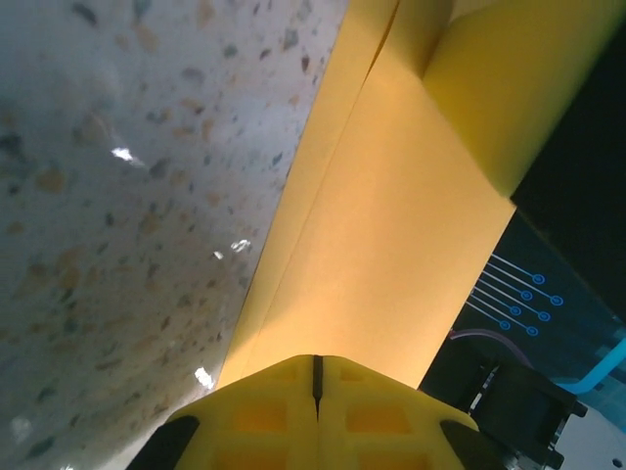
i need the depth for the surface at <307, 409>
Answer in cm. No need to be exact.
about 7 cm
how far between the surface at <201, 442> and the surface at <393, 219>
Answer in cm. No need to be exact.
about 7 cm
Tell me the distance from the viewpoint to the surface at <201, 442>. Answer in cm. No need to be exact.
about 6 cm
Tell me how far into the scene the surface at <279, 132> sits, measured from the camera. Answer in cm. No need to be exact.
about 6 cm
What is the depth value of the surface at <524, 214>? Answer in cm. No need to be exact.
about 6 cm
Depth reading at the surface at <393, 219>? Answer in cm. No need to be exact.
about 11 cm
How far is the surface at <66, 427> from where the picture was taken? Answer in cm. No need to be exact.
about 6 cm
